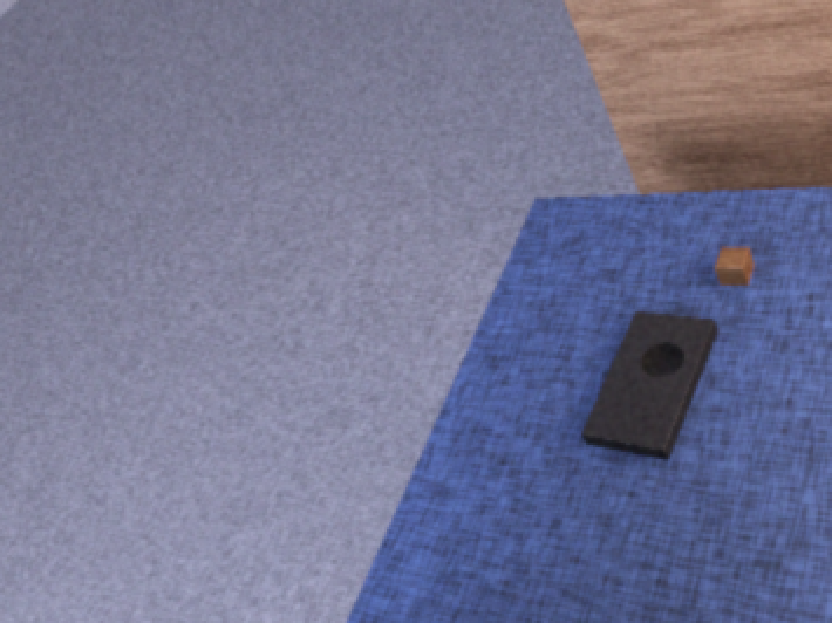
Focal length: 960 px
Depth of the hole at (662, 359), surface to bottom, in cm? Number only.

1.5

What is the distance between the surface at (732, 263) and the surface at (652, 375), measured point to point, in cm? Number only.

13.2

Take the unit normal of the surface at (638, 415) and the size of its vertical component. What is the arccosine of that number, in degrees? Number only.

0

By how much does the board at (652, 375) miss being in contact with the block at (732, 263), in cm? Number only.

5.3

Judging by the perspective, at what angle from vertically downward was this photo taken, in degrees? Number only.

50

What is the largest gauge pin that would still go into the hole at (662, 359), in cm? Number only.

4.0

